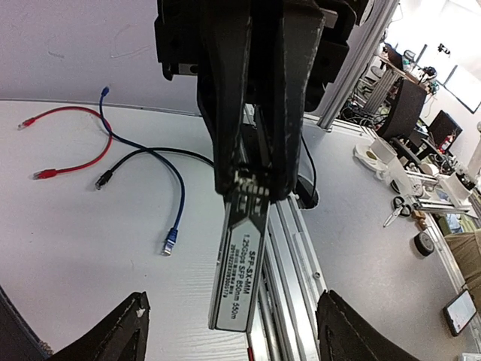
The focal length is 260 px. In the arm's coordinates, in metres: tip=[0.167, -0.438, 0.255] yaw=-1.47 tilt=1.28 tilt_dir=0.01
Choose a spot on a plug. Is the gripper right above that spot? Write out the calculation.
Plug: pixel (170, 238)
Where the gripper would land: (232, 308)
Gap right in the image ≈ -0.033 m
Gap up in the image ≈ 0.171 m
Image right, in the arm's axes = (cos(yaw), sin(yaw)) = (cos(-1.47), sin(-1.47)) = (0.101, -0.995)
Image up, in the arm's axes = (-sin(yaw), cos(yaw)) = (0.995, 0.101)
Move = gap right · image right + gap up · image up = -0.033 · (0.101, -0.995) + 0.171 · (0.995, 0.101) = (0.167, 0.050) m
Goal = tip + move = (0.167, -0.438) + (0.167, 0.050) = (0.334, -0.388) m
Length of the move = √(0.167² + 0.050²) = 0.174 m
Lined up (within 0.02 m)? 0.174 ≥ 0.02, so no
